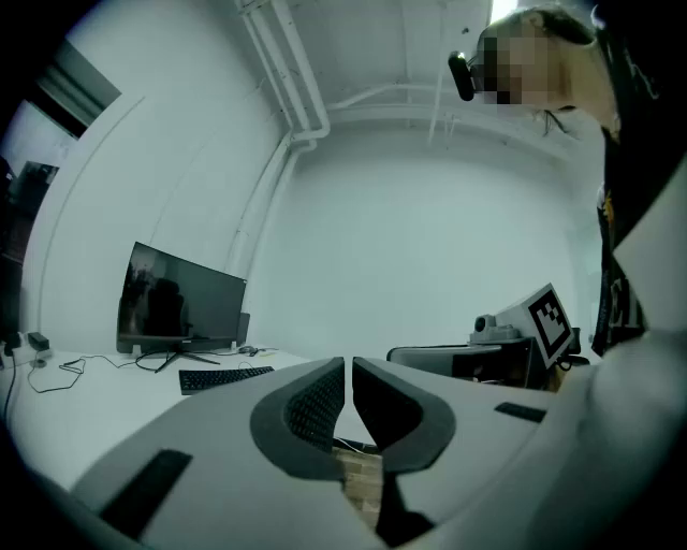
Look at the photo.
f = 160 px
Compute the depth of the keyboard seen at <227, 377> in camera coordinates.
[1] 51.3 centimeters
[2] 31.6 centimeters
[1] 51.3 centimeters

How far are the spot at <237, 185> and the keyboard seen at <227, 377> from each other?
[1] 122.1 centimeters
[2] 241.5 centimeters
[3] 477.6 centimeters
[1] 122.1 centimeters

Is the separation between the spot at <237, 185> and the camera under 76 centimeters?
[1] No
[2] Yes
[1] No

